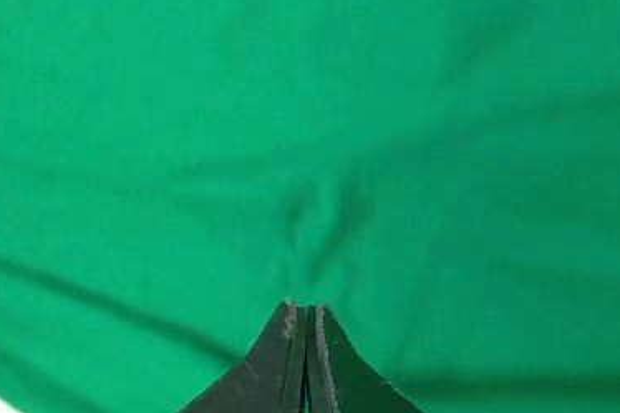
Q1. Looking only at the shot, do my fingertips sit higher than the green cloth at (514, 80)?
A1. No.

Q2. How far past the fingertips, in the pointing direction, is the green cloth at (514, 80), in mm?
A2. Approx. 70 mm.

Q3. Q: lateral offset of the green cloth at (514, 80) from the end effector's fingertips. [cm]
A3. Looks like 5.9 cm to the right.

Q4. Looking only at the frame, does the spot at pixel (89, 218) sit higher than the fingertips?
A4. Yes.

